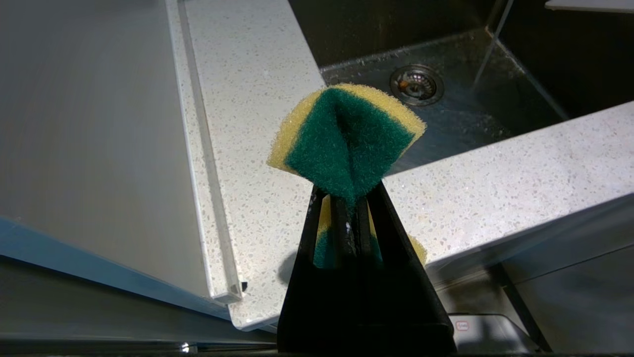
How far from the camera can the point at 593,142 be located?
0.373m

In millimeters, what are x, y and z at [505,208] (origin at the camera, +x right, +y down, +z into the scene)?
(194, 27, 330)

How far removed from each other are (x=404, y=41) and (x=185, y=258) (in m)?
0.692

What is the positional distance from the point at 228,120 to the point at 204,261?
0.624ft

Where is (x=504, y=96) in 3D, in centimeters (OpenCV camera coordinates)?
(40.0, -18.3, 68.4)

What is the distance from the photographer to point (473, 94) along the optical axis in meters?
0.693

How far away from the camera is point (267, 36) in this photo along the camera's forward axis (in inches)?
18.40

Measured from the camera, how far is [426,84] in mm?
710

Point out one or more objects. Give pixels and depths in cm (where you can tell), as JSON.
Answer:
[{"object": "sponge", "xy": [346, 134]}, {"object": "counter", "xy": [247, 74], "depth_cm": 43.0}]

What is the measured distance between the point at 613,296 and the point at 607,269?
0.063 m

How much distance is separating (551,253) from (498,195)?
0.634m

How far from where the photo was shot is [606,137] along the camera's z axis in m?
0.376

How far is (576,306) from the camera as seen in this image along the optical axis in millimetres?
787

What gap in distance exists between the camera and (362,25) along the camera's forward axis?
2.185 feet

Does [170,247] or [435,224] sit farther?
[435,224]

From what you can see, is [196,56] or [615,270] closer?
[196,56]

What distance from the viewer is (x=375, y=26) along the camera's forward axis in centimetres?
68.0
